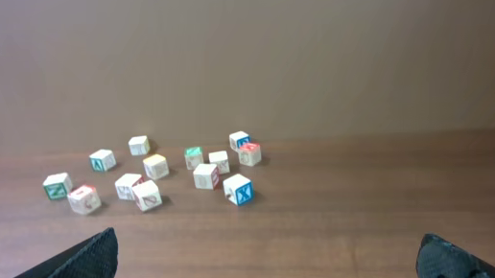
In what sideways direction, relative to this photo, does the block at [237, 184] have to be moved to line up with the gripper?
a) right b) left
a
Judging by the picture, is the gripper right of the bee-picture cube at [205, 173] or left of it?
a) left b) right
b
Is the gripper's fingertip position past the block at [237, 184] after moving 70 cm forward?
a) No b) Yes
b
